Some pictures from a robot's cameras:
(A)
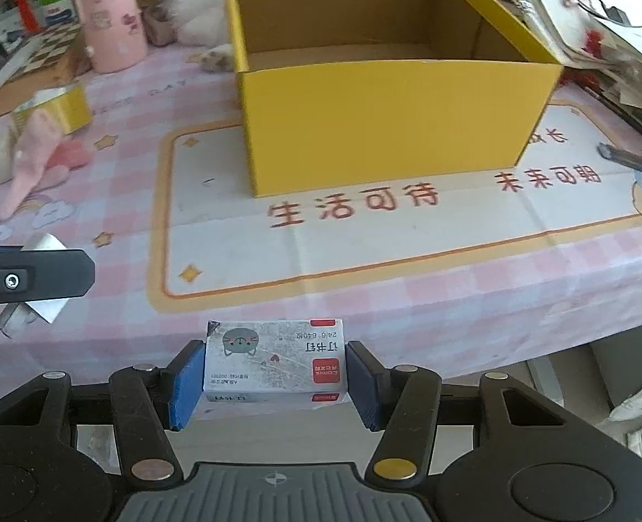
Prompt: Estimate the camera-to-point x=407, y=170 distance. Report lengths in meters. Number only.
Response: 0.323

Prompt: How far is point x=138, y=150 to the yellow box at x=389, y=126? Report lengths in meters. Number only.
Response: 0.236

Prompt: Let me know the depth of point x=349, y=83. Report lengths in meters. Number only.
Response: 0.234

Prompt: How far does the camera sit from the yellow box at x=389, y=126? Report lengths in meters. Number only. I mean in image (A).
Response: 0.274

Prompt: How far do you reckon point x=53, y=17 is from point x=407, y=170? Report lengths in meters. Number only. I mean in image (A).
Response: 0.734

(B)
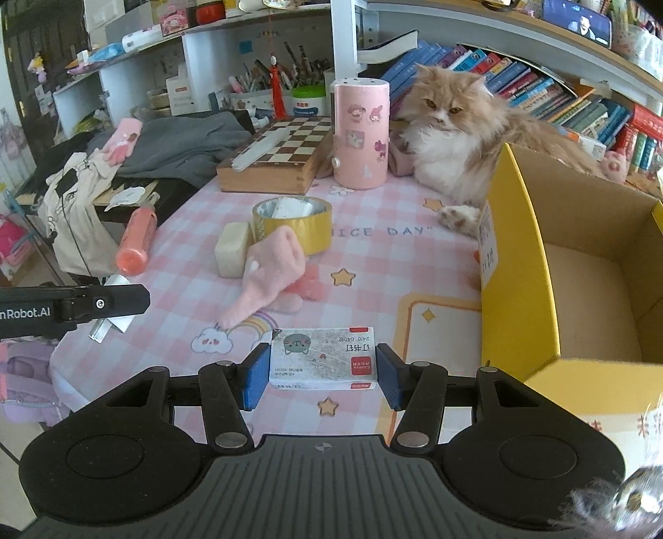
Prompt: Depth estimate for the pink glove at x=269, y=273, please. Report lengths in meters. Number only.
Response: 0.286

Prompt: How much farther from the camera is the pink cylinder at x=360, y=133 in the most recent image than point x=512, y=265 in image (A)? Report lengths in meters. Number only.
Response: 0.117

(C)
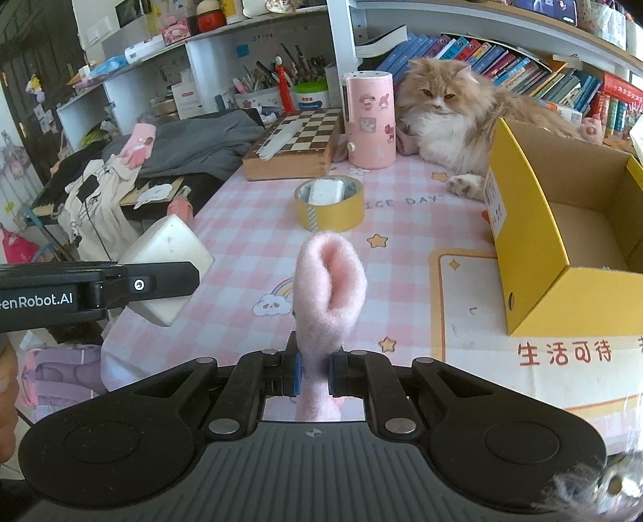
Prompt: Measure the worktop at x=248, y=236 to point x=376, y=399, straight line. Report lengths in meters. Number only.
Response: 0.358

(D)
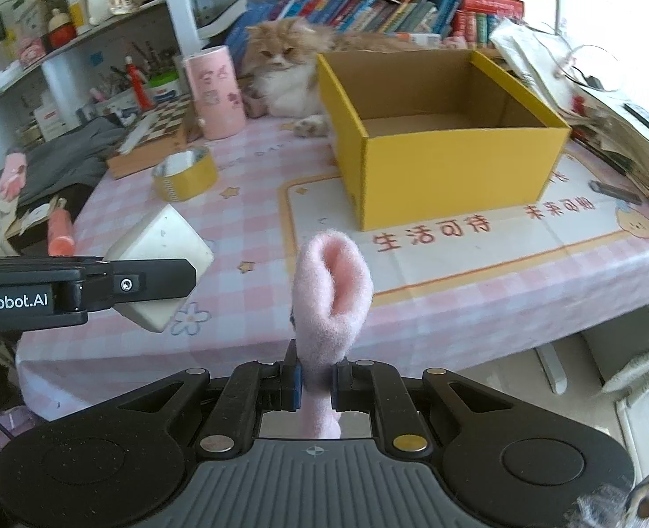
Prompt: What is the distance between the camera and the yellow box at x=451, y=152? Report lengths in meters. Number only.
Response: 0.266

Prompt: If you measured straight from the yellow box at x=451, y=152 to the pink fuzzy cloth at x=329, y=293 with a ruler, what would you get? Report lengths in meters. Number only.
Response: 0.221

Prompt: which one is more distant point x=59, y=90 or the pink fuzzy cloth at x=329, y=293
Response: point x=59, y=90

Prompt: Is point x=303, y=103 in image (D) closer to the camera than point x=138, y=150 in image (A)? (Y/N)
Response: N.

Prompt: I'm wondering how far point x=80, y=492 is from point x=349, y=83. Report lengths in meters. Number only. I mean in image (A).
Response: 0.241

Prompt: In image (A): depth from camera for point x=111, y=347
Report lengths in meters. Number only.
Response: 0.241

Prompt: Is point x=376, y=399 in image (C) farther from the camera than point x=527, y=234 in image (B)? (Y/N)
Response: N.

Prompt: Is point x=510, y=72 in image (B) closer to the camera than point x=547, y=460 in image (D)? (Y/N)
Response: N.

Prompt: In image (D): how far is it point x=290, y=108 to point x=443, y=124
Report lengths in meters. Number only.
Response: 0.273

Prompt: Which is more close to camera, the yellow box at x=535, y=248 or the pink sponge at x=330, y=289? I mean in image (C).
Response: pink sponge

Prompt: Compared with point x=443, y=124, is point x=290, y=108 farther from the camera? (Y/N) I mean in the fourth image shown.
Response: Y.

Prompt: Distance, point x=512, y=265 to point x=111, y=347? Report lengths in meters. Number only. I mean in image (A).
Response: 0.283

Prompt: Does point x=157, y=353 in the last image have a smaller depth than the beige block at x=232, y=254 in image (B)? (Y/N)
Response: Y.

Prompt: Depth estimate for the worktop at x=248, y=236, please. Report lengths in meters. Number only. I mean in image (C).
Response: 0.403

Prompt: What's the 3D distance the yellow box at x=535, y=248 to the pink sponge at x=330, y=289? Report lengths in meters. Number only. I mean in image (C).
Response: 0.200

